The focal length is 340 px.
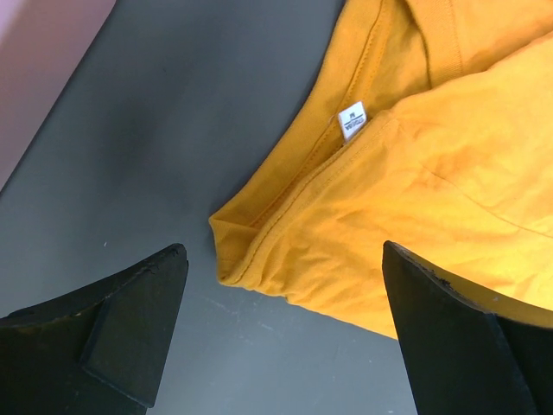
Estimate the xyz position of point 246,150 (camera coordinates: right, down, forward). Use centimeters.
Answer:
(-1.7, -2.9, 16.9)

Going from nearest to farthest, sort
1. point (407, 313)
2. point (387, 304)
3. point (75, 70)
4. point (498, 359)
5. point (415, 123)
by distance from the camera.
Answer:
point (498, 359), point (407, 313), point (75, 70), point (415, 123), point (387, 304)

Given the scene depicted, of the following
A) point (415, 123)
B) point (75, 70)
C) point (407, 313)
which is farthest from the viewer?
point (415, 123)

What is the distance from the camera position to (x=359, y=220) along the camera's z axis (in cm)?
19.2

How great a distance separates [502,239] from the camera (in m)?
0.23

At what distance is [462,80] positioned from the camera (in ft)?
0.61

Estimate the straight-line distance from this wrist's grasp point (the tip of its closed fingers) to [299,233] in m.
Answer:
0.04

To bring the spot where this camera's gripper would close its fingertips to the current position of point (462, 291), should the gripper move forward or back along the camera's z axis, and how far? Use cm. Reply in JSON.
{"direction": "back", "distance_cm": 6.1}

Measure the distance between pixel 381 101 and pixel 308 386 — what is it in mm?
180

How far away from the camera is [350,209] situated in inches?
7.41

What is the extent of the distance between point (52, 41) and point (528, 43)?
9.82 inches

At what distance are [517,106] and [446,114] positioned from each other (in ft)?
0.18

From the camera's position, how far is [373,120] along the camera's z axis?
0.573 feet

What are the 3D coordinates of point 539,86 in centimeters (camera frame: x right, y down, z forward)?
(16.0, -7.5, 20.6)

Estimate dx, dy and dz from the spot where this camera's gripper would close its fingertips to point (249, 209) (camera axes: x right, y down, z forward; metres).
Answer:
(-0.017, -0.018, 0.026)

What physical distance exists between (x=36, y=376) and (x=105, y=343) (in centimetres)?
2.2

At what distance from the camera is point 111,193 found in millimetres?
155

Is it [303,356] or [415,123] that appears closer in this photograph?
[415,123]

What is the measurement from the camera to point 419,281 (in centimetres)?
10.6

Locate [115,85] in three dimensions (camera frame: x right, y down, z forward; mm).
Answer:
(-72, -54, 146)

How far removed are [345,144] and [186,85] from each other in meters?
0.08

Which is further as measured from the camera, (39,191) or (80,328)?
(39,191)

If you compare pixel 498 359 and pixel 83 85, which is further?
pixel 83 85

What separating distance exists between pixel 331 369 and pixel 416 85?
0.18 m

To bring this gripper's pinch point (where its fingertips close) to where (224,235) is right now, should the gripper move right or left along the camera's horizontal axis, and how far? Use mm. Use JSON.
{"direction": "left", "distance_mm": 30}

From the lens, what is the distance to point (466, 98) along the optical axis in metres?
0.19

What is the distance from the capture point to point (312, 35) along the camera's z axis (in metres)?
0.17
